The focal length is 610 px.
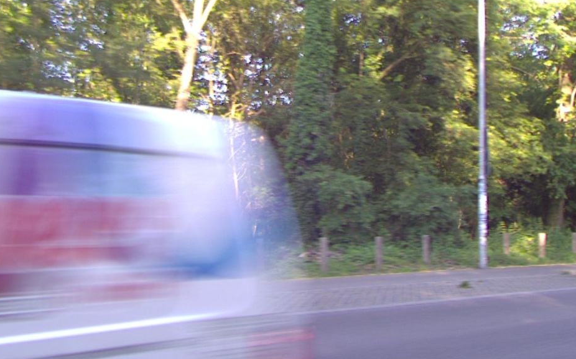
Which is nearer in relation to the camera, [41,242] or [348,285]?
[41,242]

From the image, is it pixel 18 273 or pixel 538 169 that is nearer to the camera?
pixel 18 273

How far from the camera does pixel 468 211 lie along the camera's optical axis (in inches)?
947

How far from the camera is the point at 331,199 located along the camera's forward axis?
241 cm

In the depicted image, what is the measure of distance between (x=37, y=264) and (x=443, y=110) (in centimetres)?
2059

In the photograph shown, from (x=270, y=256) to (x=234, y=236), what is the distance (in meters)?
0.17

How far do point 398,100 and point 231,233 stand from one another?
24737 millimetres

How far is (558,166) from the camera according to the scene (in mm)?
24856

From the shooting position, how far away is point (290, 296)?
2170 mm

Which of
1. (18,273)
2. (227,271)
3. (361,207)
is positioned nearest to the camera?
(18,273)

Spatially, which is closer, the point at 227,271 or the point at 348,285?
the point at 227,271

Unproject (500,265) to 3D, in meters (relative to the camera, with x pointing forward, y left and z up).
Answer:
(17.12, -5.71, -2.25)

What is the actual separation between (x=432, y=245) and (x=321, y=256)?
60cm

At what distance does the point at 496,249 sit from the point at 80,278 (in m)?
17.7

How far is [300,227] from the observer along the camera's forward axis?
227cm

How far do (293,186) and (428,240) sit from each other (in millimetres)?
716

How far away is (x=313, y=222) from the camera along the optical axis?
233 centimetres

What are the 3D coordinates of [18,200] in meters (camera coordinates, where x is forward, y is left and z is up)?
(1.74, 0.79, -0.06)

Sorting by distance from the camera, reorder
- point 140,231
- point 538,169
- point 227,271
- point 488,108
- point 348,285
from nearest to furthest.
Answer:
point 140,231
point 227,271
point 348,285
point 488,108
point 538,169

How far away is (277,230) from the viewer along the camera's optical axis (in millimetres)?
2217

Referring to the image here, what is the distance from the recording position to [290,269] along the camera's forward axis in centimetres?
220

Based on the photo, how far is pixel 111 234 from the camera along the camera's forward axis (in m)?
1.85

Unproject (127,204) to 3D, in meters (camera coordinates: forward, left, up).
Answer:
(1.91, 0.51, -0.08)
